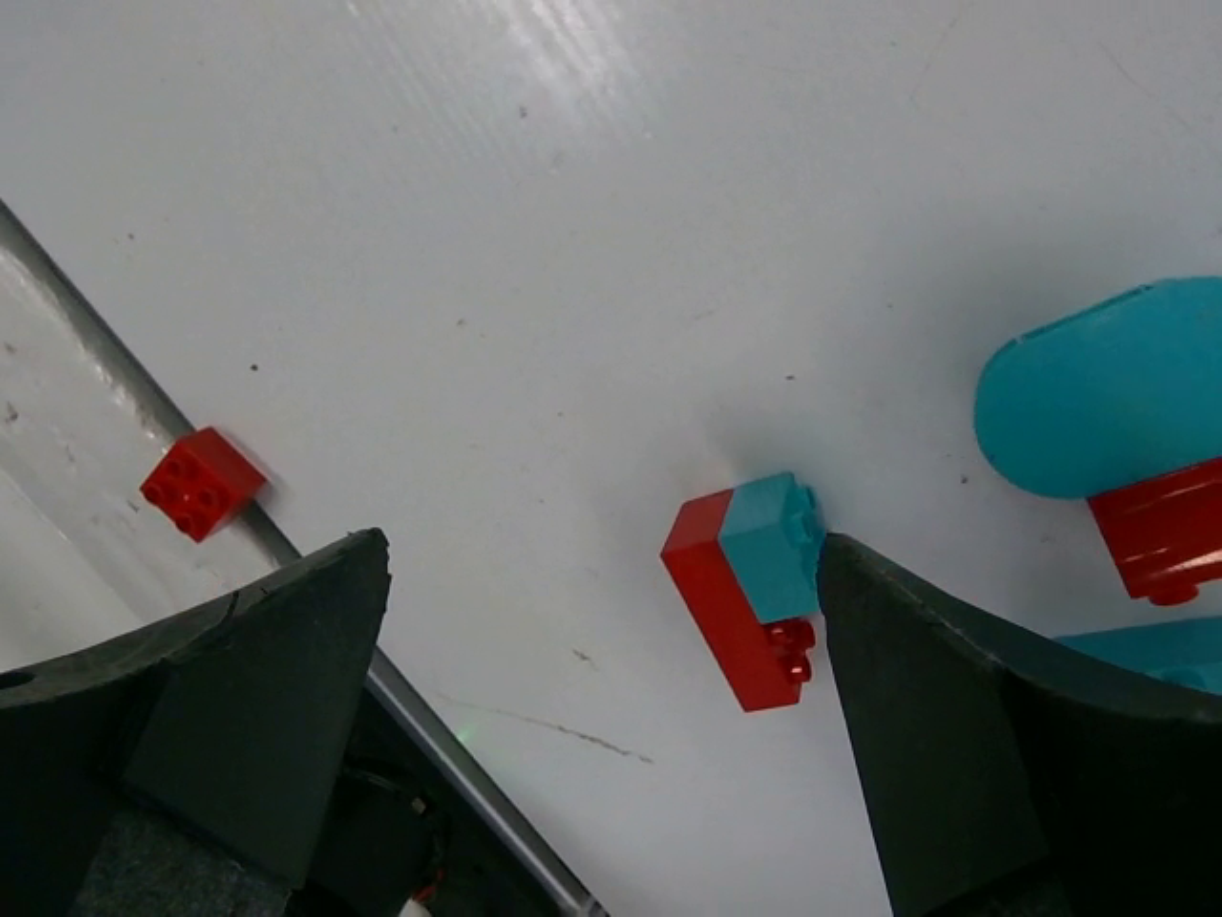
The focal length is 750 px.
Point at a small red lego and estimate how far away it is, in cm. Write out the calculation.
Position in the image: (1159, 526)
Endpoints: (1154, 479), (1190, 598)
Size in the image = sqrt((1190 - 1154)^2 + (598 - 479)^2) = 124 px
True size: about 2.5 cm
Depth = focal length * true size / size in the image = 750 * 2.5 / 124 = 15.1 cm
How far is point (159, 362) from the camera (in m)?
0.292
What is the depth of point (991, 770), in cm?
7.8
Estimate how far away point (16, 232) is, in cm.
29.0
